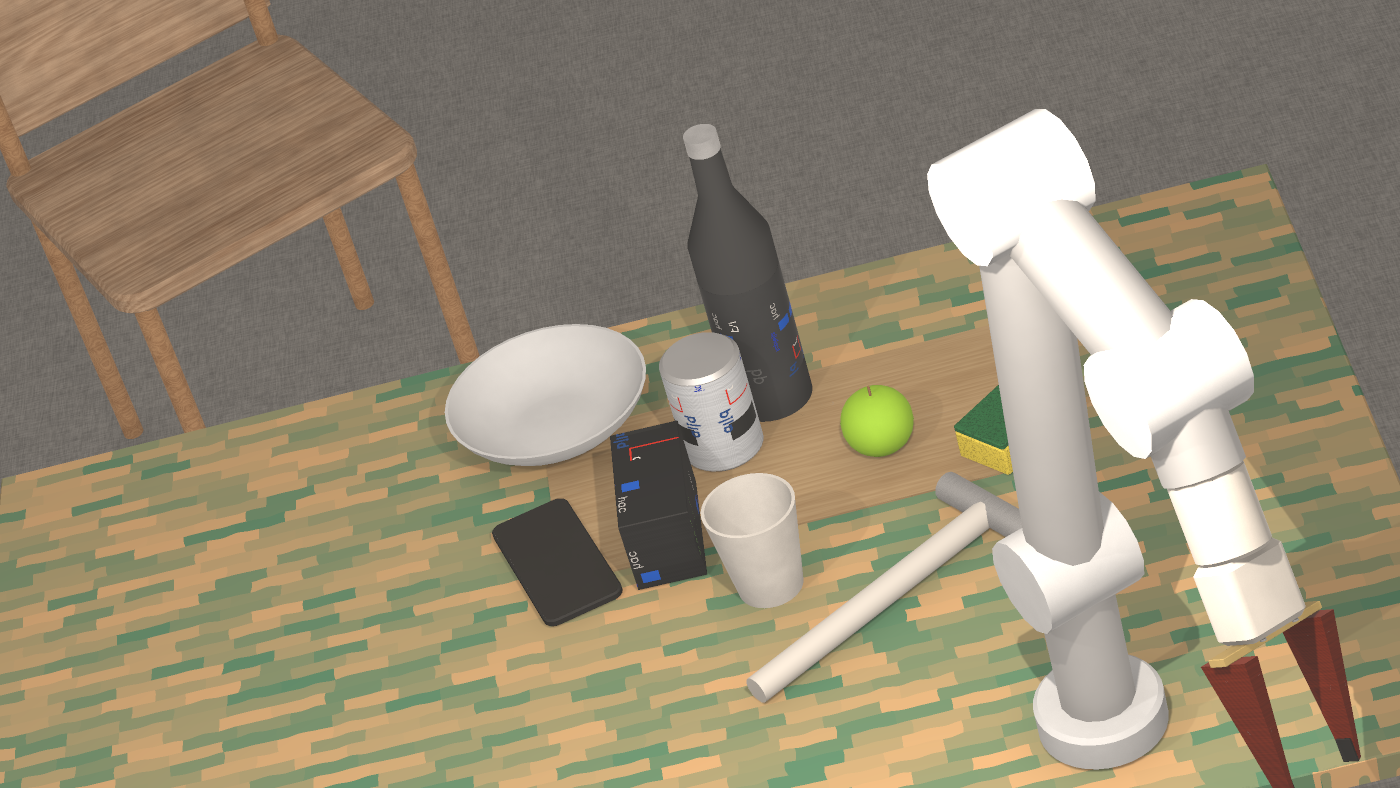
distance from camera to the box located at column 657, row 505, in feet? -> 9.9
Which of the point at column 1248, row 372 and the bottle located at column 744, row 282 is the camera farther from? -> bottle located at column 744, row 282
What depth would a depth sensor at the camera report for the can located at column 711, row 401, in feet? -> 10.2
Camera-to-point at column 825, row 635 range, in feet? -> 9.6
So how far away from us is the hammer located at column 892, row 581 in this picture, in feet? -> 9.7
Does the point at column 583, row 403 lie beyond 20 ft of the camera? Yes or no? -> no
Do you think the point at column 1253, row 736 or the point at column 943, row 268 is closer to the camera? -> point at column 1253, row 736
